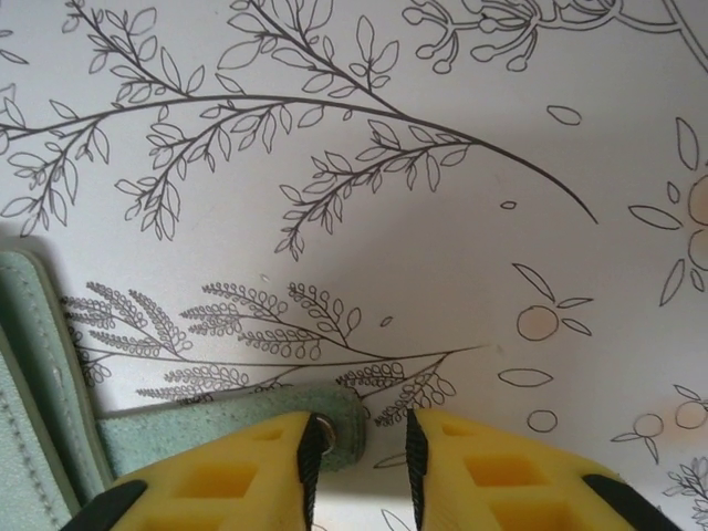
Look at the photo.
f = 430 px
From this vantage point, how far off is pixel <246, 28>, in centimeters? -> 8.2 centimeters
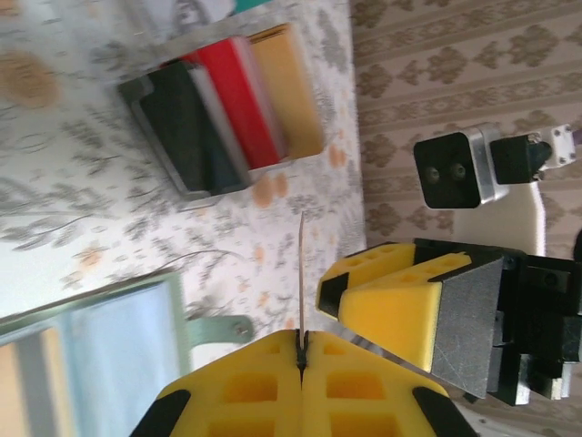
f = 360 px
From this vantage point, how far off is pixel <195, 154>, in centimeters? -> 24.2 centimeters
